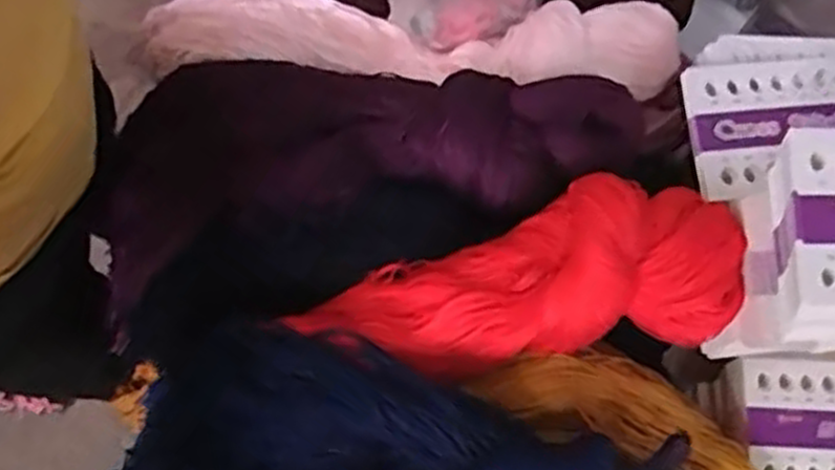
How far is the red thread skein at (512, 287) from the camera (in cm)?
45.5
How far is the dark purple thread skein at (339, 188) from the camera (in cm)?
52.4
